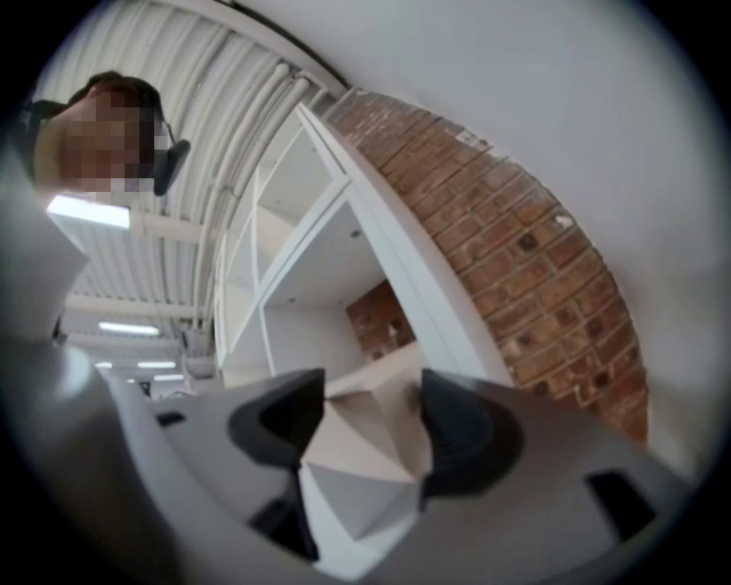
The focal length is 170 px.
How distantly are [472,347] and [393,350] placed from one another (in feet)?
1.280

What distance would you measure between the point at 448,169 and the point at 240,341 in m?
0.766

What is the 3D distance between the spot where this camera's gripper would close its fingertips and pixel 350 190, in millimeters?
168

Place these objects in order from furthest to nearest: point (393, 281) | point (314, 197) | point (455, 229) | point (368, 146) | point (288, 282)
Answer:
point (368, 146)
point (314, 197)
point (455, 229)
point (288, 282)
point (393, 281)

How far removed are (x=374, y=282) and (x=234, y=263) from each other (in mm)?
553

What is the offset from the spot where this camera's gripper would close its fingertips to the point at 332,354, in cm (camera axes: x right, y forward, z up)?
(-6.9, 24.0, -8.3)

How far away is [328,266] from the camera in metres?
0.262

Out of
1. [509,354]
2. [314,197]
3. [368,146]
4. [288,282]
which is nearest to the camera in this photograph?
[288,282]

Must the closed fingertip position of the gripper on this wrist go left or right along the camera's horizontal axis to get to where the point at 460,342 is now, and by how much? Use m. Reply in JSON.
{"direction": "right", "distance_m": 0.061}

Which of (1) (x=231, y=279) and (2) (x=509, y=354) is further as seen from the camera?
(1) (x=231, y=279)

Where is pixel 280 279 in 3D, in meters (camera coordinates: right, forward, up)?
(-0.134, 0.245, 0.016)

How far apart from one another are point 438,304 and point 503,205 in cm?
39.6

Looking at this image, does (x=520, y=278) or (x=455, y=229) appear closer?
(x=520, y=278)

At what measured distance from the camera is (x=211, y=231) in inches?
51.77

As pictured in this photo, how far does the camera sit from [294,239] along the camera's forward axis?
225 mm

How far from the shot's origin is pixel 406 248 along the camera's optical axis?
0.119 m

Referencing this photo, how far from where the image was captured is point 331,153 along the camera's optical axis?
0.653ft

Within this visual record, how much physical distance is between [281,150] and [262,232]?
42.4 cm

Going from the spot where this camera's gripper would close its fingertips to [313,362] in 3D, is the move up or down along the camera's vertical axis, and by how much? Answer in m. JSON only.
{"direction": "down", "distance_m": 0.084}

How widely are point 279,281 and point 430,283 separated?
22.5 centimetres

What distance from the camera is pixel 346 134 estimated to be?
0.696 m

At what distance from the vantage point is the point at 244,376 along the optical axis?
689mm

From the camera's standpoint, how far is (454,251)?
0.381 m

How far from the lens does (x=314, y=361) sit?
1.000 feet

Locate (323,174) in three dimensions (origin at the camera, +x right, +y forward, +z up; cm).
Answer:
(-12.5, 41.9, 32.3)

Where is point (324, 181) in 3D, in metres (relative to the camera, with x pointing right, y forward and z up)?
(-0.126, 0.440, 0.315)
